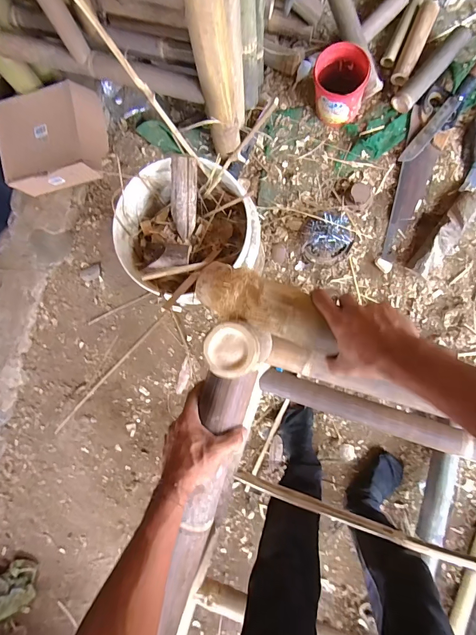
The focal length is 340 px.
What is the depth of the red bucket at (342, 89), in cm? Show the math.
Endpoints: (341, 41), (341, 126)
Physical span ≈ 23.8 cm
Span in the image = 126 - 41 = 85 px
Depth = focal length * physical span / span in the image = 340 * 23.8 / 85 = 95.2 cm
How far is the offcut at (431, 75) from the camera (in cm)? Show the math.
Endpoints: (469, 28), (395, 110)
Physical span ≈ 31.5 cm
Span in the image = sqrt((469 - 395)^2 + (110 - 28)^2) = 110 px
Depth = focal length * physical span / span in the image = 340 * 31.5 / 110 = 97.4 cm
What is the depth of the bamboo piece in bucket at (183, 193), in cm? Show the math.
Endpoints: (184, 155), (182, 242)
Physical span ≈ 18.7 cm
Span in the image = sqrt((184 - 182)^2 + (242 - 155)^2) = 87 px
Depth = focal length * physical span / span in the image = 340 * 18.7 / 87 = 73.1 cm
